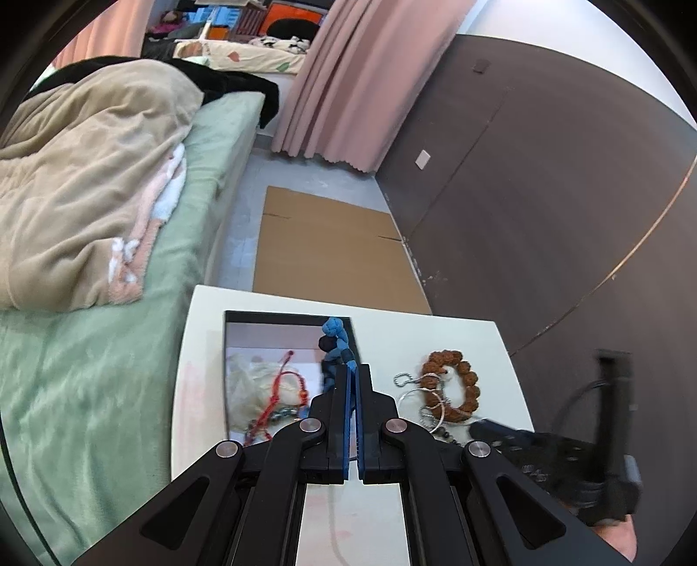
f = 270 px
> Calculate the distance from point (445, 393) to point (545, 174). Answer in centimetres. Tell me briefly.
Straight line: 75.9 cm.
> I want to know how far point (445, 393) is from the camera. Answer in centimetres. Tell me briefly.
Looks like 28.9 cm.
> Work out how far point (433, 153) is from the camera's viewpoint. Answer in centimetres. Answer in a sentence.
Its depth is about 110.7 cm.
